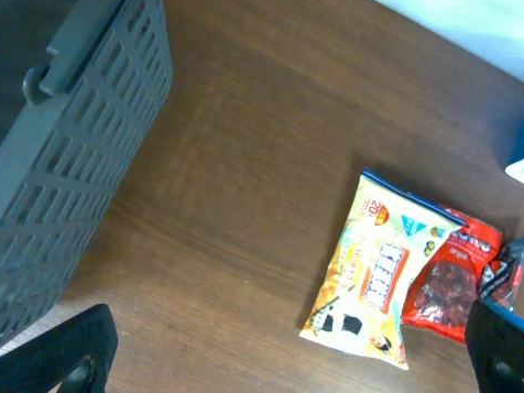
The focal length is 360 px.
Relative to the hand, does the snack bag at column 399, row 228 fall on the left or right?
right
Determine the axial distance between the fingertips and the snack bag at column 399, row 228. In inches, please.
11.8 inches
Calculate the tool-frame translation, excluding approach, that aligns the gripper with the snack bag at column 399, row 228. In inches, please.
right 5.0 inches, then down 6.0 inches
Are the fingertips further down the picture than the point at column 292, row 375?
no
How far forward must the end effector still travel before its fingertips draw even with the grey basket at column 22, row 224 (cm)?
13.1 centimeters
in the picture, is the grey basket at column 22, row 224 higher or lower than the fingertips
higher
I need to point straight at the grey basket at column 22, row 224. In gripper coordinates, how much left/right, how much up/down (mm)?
left 180 millimeters, then down 48 millimeters
